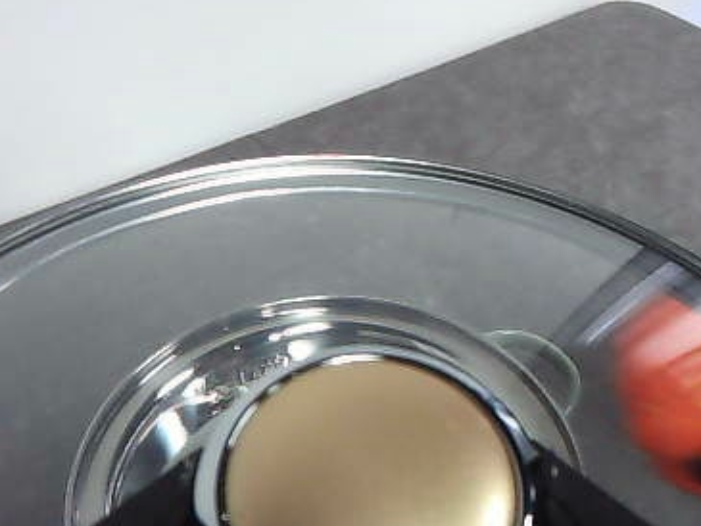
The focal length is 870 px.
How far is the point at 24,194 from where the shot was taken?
0.770m

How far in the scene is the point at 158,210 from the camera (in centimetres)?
21.8

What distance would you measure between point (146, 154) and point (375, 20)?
0.901 ft

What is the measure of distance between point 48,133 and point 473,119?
0.421m

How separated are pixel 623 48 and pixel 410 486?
1.023 metres

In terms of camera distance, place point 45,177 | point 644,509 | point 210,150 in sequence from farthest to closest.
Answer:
point 210,150 > point 45,177 > point 644,509

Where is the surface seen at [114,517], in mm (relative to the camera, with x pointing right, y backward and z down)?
(-29, -106, 31)

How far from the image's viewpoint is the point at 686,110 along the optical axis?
0.926m

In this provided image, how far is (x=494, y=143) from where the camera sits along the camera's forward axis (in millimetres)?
882

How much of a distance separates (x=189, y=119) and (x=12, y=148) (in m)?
0.167

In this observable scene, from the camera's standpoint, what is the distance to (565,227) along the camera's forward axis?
8.61 inches

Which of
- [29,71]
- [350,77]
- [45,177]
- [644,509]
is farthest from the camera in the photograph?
[350,77]

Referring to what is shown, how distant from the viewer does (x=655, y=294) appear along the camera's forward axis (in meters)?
0.209

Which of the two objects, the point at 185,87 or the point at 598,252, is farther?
the point at 185,87

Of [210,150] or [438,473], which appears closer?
[438,473]

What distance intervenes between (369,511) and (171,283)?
0.408ft

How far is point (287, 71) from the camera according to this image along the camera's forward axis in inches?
34.46

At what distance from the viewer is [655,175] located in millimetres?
837

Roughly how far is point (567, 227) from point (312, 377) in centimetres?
12.4

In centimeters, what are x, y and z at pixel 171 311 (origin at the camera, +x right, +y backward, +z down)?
(-4.3, -20.9, 1.2)

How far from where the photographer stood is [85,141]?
77.9 cm

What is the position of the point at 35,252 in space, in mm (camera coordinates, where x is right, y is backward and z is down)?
(-75, -210, -2)

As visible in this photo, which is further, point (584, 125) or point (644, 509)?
point (584, 125)
